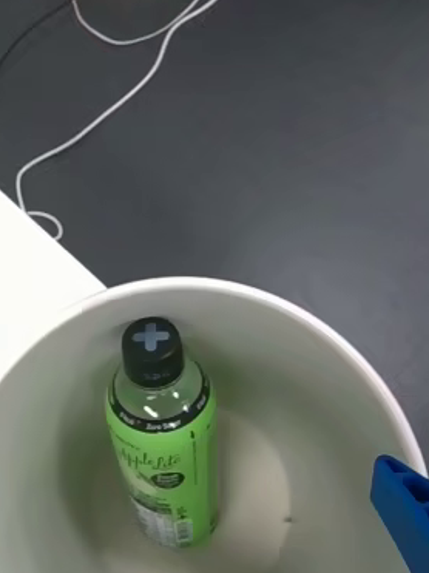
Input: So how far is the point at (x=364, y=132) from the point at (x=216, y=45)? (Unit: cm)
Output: roughly 41.7 cm
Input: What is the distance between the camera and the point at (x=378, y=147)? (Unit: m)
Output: Maybe 1.393 m.
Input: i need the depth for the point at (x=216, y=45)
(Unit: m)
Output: The depth is 1.495 m.
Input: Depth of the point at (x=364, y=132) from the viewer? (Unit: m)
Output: Looks like 1.408 m.
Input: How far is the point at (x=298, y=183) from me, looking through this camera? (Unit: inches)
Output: It's roughly 53.5 in from the lens.
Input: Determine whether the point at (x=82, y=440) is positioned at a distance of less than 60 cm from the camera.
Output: Yes.
